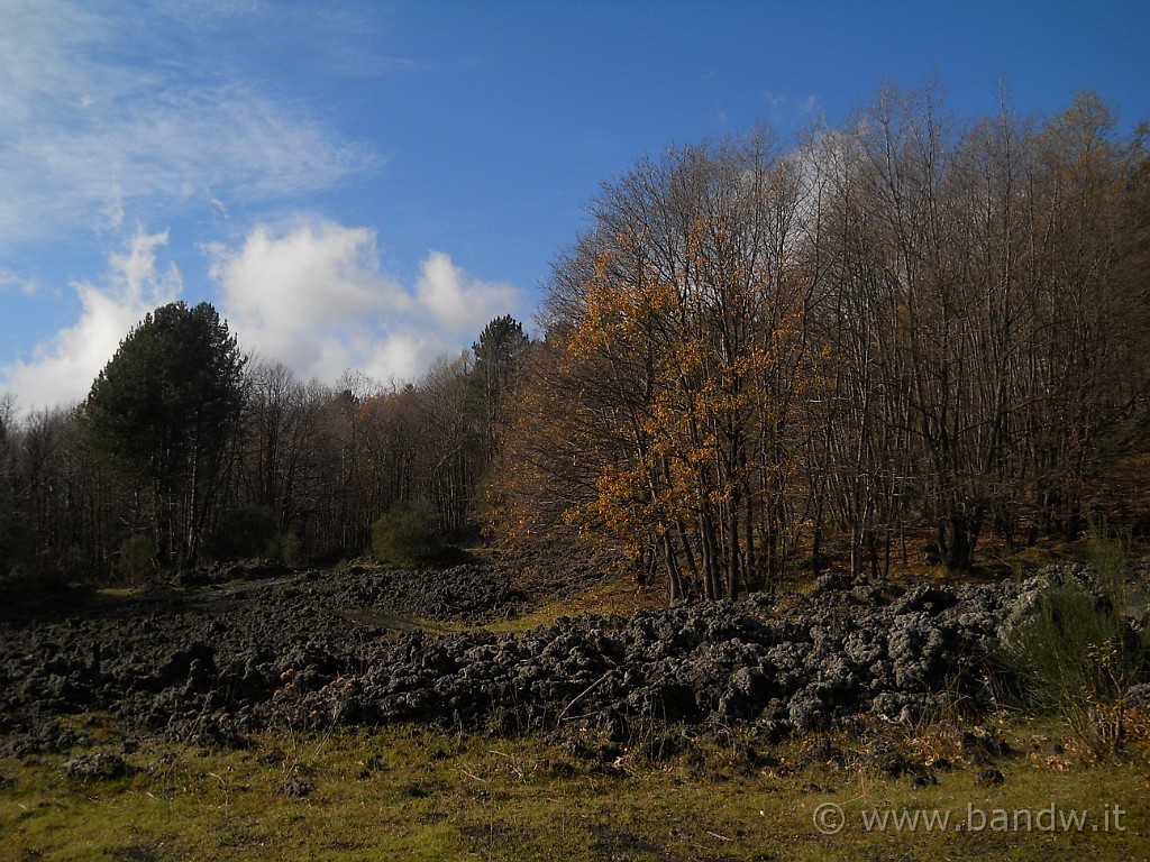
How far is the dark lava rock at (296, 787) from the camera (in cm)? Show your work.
Opposite edges: (278, 787), (314, 789)
Physical span ≈ 33.3 cm
Span in the image = sqrt((314 - 278)^2 + (789 - 787)^2) = 36 px
Focal length ≈ 790 px
Depth = focal length * physical span / span in the image = 790 * 33.3 / 36 = 730.7 cm
